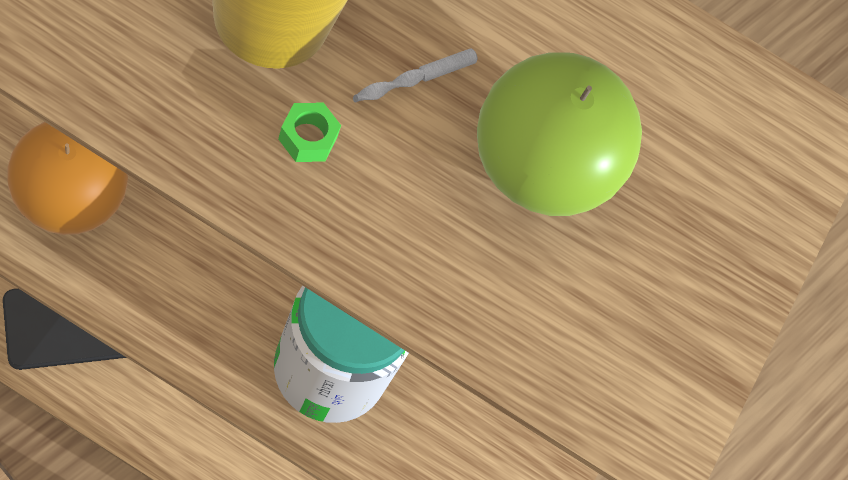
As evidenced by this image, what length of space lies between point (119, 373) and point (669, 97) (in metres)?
0.613

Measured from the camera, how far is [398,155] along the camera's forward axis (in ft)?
2.321

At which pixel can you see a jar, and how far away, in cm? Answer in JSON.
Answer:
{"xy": [332, 361], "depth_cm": 82.7}

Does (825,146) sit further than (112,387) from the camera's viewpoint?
No

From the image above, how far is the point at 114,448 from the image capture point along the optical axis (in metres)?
1.166

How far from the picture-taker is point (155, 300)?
3.074ft

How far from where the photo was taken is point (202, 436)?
3.890 feet

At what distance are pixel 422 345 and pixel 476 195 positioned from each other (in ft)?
0.282

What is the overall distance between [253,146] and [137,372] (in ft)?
1.806

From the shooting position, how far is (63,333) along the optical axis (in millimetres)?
1186

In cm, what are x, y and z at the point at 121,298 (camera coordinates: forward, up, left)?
(93.3, -3.9, 20.0)

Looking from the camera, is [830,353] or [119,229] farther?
[830,353]

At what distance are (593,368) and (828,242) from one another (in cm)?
78.5

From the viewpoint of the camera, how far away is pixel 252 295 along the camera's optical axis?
953 millimetres

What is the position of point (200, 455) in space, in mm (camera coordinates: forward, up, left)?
(1179, -180, 187)

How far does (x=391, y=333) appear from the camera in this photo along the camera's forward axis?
0.670 meters

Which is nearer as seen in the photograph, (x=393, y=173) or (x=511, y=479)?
(x=393, y=173)

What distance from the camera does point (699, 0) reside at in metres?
1.482
